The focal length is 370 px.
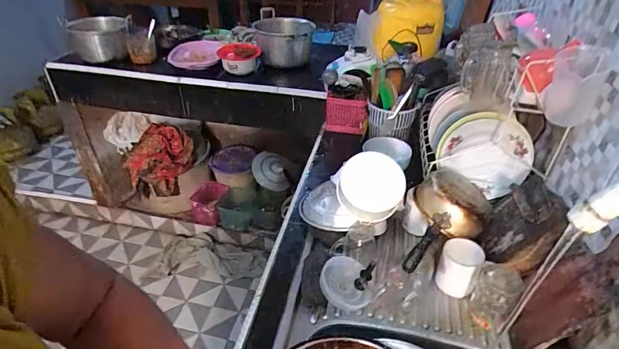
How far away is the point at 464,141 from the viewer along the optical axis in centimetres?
95.7

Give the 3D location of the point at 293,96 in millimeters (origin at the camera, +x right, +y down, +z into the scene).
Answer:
(-67, -316, 1496)

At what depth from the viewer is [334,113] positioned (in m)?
1.364

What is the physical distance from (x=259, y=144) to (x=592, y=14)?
62.40 inches

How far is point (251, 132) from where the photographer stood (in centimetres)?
207.8

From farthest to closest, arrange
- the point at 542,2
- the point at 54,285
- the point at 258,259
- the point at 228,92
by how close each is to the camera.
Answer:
the point at 258,259, the point at 228,92, the point at 542,2, the point at 54,285

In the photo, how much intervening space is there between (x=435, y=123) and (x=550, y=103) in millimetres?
355

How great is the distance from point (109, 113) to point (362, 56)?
1245 millimetres

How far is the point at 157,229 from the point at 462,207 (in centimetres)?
184.3

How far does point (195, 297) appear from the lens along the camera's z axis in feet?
5.951

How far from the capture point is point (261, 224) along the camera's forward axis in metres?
1.987

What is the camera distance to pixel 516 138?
0.909 metres

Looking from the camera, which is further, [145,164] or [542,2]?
[145,164]

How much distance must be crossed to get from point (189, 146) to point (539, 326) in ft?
5.722

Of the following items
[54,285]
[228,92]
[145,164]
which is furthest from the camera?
[145,164]

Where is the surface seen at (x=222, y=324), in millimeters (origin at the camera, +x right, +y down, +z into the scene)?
(-405, 694, 1719)

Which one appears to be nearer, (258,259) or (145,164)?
(145,164)

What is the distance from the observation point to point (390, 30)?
152.7 centimetres

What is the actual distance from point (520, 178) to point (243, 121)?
112.9cm

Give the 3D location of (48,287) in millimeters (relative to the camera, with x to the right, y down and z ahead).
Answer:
(-250, 108, 354)

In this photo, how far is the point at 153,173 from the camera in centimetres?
184.9

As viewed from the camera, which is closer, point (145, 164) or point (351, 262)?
point (351, 262)

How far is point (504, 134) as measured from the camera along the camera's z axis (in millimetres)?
915
